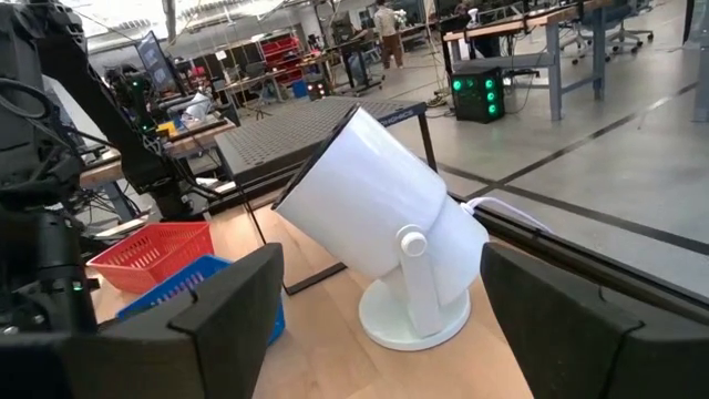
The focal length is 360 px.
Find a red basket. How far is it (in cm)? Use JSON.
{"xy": [144, 253], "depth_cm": 57.1}
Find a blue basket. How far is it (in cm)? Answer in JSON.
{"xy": [207, 265], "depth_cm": 42.5}
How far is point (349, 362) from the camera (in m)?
0.304
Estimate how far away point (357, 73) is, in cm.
468.2
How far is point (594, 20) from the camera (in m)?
2.924
